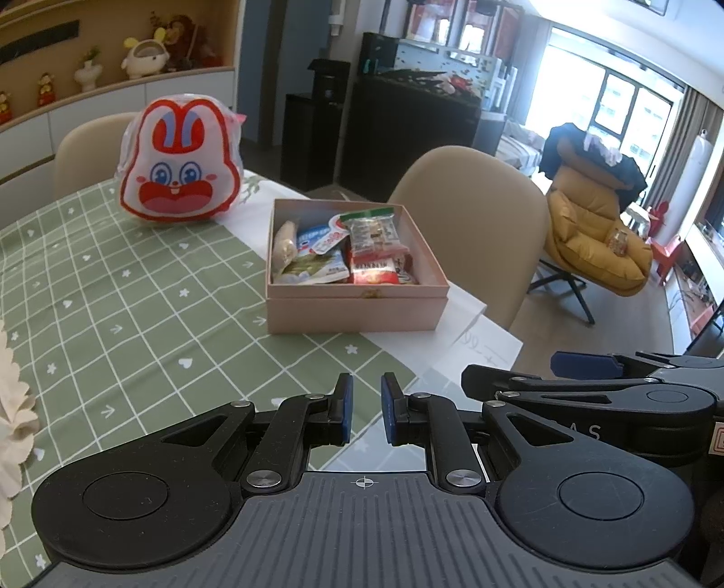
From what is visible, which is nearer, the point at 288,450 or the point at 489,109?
the point at 288,450

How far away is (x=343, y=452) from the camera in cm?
27.1

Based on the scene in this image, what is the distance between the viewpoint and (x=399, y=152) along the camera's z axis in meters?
2.120

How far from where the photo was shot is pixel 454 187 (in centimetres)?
74.3

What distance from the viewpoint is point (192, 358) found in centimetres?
31.3

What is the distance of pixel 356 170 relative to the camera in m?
2.436

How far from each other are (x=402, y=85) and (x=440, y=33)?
49.78 inches

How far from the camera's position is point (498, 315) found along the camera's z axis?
27.89 inches

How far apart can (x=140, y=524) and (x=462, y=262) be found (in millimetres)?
769

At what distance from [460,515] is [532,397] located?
0.084m

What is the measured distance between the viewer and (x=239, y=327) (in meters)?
0.356

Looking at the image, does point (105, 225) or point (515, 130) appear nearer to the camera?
point (105, 225)

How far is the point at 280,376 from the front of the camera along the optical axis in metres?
0.319

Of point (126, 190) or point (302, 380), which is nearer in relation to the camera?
point (302, 380)

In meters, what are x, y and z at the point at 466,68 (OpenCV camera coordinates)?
(0.650, -1.444, 1.701)

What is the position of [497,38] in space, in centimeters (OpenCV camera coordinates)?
(158.6, -307.9, 288.3)

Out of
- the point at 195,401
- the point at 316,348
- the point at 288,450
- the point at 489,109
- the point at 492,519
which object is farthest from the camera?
the point at 489,109

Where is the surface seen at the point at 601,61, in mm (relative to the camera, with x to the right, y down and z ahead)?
(2980, -2957, 2616)

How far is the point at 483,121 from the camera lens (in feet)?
5.590

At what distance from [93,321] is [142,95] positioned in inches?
46.16

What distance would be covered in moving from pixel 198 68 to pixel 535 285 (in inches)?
87.01

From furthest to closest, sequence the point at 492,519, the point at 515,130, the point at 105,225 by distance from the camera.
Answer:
the point at 515,130 → the point at 105,225 → the point at 492,519

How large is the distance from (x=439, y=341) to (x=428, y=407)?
11.91 inches
